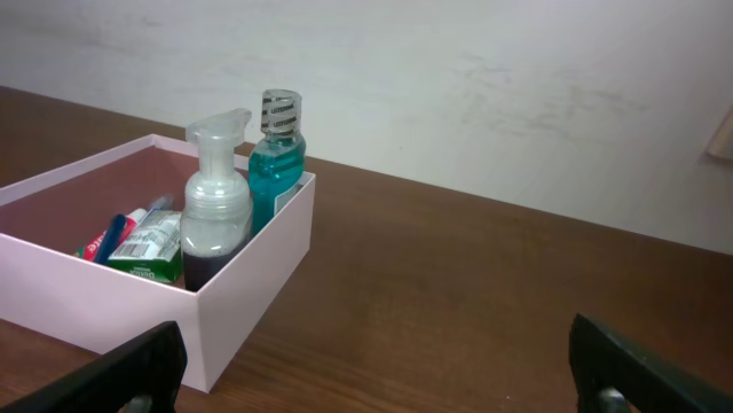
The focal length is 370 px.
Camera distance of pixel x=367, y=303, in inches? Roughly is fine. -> Around 14 in
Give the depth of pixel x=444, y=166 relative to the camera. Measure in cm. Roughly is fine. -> Around 61 cm
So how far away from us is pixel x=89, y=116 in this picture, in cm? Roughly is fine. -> Around 67 cm
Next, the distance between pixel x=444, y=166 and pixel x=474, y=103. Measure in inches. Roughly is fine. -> Around 4 in
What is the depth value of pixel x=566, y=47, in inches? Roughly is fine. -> Around 19 in
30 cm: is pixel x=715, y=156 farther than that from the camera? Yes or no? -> Yes
